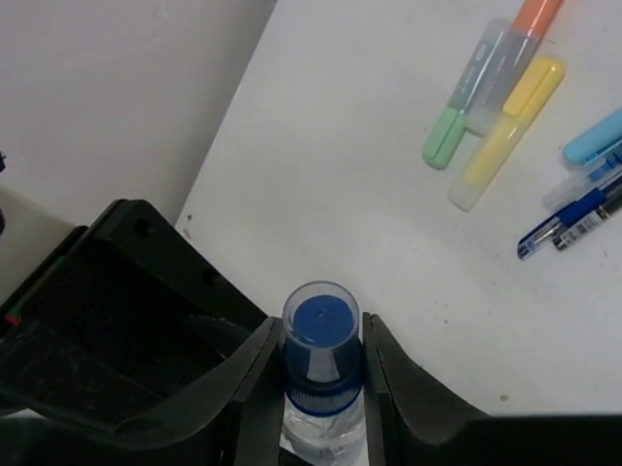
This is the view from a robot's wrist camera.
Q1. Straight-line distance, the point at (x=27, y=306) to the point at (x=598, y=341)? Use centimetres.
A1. 29.5 centimetres.

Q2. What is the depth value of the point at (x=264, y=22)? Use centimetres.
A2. 71.2 centimetres.

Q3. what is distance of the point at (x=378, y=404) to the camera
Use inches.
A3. 3.3 inches.

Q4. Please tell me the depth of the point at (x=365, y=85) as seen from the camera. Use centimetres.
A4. 49.1 centimetres.

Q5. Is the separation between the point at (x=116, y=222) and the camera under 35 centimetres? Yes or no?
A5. Yes.

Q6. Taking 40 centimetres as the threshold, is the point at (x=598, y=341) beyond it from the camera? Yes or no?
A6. No.

